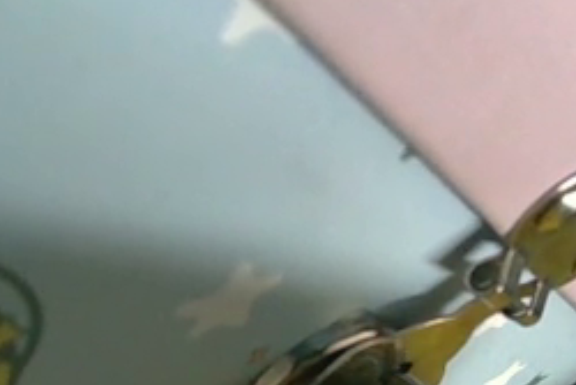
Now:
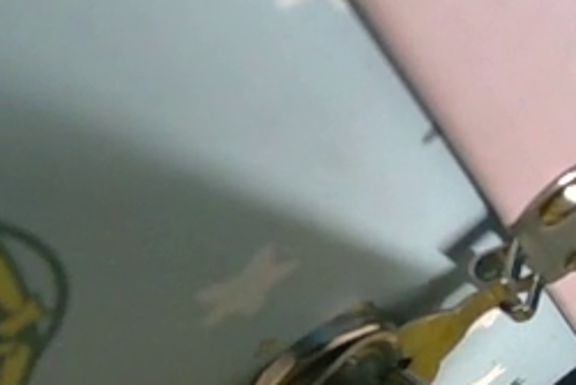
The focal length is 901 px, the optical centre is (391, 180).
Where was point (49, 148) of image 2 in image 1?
moved
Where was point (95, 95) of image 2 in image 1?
moved
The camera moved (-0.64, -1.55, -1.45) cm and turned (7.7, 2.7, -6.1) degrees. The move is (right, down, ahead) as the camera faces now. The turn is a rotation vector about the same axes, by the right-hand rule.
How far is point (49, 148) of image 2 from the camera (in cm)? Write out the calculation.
In image 1: it moved, so can't triangulate
Estimated depth: about 4.5 cm
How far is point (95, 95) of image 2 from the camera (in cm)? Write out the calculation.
In image 1: it moved, so can't triangulate
Estimated depth: about 4.4 cm
